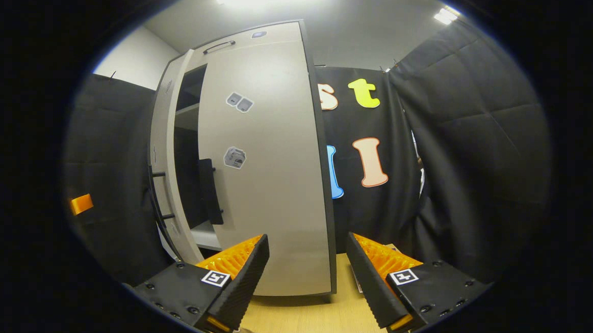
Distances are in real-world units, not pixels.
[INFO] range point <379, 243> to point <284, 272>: 78.0 cm
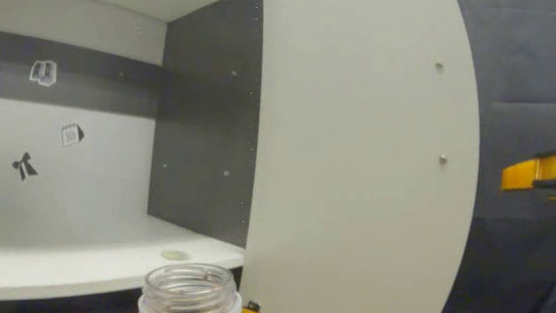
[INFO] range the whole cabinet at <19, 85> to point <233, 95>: 33.6 cm
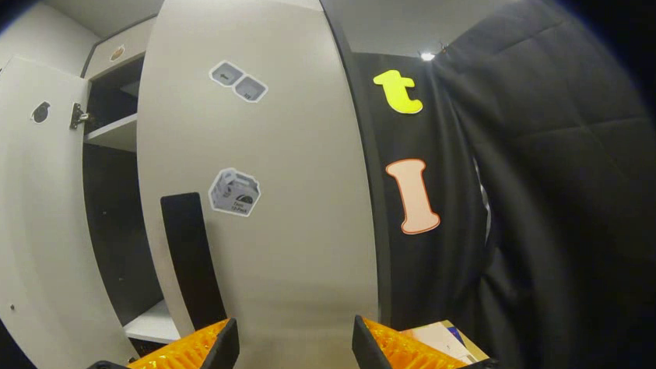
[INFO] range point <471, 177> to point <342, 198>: 89.6 cm
